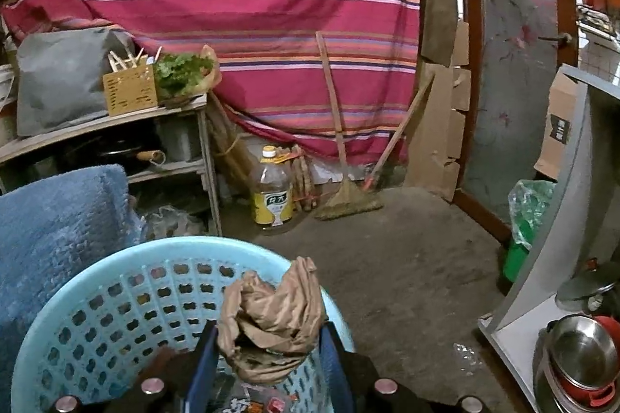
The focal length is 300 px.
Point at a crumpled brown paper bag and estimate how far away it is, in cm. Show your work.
Pixel: (274, 326)
Edges: (218, 339), (325, 309)
Size in the image = sqrt((325 - 218)^2 + (339 - 309)^2) = 111 px
Actual size ≈ 4.3 cm
Distance from the camera = focal length * actual size / size in the image = 300 * 4.3 / 111 = 11.6 cm
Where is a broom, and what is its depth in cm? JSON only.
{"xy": [347, 202], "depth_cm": 127.8}
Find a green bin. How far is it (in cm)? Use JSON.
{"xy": [524, 244], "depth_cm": 59.5}
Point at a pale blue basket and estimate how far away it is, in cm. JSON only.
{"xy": [38, 370], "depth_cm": 16.7}
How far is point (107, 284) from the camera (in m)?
0.250
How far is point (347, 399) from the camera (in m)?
0.074
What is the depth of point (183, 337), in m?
0.334
